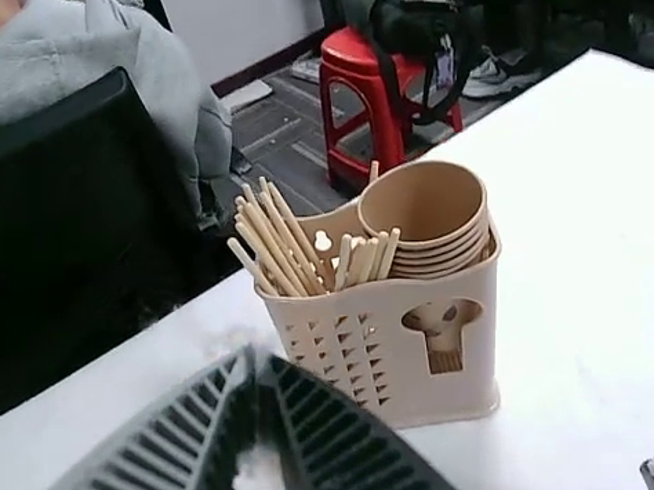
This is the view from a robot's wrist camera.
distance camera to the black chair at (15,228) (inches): 27.0
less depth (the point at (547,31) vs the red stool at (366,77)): red stool at (366,77)
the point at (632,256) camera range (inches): 19.3
